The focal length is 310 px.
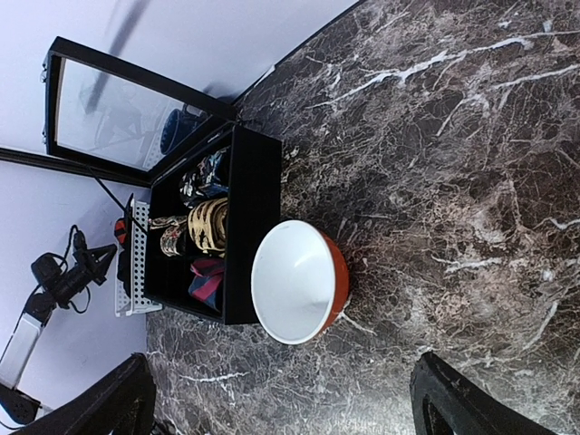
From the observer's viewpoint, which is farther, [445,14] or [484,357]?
[445,14]

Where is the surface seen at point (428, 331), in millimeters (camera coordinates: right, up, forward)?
(122, -94, 227)

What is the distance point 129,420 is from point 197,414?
55.4 centimetres

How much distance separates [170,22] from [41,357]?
2.871 ft

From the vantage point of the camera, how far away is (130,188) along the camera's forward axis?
0.921 m

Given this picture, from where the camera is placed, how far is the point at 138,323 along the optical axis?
0.826 m

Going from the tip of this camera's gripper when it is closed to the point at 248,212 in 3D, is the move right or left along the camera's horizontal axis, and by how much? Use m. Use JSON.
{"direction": "left", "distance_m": 0.039}

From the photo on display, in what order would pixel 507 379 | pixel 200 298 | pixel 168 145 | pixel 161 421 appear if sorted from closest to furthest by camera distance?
1. pixel 507 379
2. pixel 200 298
3. pixel 168 145
4. pixel 161 421

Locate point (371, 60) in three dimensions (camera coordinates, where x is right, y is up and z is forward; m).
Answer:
(0.102, 0.180, 0.313)

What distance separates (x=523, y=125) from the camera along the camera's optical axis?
0.184 meters

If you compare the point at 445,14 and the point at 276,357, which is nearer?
the point at 445,14

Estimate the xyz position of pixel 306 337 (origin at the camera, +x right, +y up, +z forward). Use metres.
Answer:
(0.022, -0.104, 0.256)

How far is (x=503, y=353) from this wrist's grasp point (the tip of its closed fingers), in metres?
0.188

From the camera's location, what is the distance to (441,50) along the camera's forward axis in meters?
0.244

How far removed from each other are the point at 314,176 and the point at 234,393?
0.345 meters

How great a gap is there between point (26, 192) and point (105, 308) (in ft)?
1.379

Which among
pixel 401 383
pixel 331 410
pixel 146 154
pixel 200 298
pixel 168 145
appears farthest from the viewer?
pixel 146 154

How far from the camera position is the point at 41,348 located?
2.056ft

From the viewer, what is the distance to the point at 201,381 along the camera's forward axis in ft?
1.671

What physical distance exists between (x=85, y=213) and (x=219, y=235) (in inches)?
26.28

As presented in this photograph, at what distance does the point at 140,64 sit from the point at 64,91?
0.181 metres

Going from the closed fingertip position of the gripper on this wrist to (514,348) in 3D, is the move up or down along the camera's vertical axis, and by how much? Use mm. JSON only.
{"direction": "down", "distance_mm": 43}

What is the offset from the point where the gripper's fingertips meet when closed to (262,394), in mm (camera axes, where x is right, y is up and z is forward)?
(-26, -187, 281)

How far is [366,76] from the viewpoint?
1.034ft

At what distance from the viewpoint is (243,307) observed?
13.59 inches

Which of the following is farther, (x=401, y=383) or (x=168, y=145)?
(x=168, y=145)

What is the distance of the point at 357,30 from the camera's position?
33.3 centimetres
